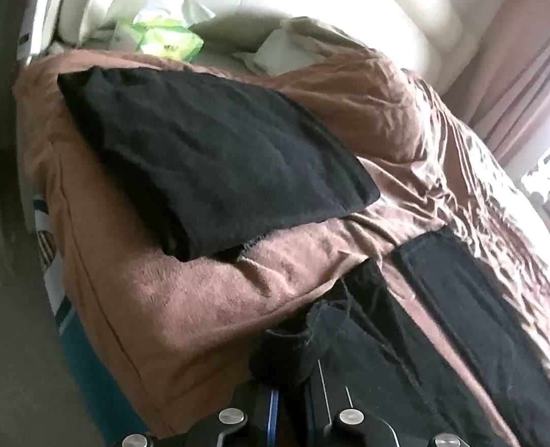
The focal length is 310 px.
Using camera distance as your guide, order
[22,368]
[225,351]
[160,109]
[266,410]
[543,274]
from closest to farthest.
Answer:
[266,410] < [225,351] < [160,109] < [22,368] < [543,274]

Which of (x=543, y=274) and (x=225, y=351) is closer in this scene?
(x=225, y=351)

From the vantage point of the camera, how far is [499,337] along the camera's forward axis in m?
0.35

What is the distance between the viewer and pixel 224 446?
0.06 metres

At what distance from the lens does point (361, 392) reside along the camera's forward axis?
0.18 metres

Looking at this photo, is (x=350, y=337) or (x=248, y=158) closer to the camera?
(x=350, y=337)

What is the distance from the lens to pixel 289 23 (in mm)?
544

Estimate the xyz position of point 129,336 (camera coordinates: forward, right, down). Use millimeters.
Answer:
(152, -81, 59)

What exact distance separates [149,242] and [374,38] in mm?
965

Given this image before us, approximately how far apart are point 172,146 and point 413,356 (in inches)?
9.91

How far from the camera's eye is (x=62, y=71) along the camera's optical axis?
270 millimetres

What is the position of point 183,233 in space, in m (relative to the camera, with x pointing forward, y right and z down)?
(0.161, -0.048, 0.004)

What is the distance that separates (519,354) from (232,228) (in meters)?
0.49

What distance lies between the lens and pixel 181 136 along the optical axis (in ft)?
0.74

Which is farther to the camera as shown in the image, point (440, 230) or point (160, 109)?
point (440, 230)

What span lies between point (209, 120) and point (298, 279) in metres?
0.16

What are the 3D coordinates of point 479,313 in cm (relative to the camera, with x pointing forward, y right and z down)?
(36.3, 28.9, 11.7)

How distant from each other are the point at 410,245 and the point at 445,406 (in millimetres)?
213

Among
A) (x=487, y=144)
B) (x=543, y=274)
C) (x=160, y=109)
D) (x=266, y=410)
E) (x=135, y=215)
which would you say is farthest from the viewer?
(x=487, y=144)

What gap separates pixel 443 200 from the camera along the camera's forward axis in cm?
55.7

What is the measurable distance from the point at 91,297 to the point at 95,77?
0.20 metres

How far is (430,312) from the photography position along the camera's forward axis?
11.79 inches

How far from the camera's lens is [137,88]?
0.25 m
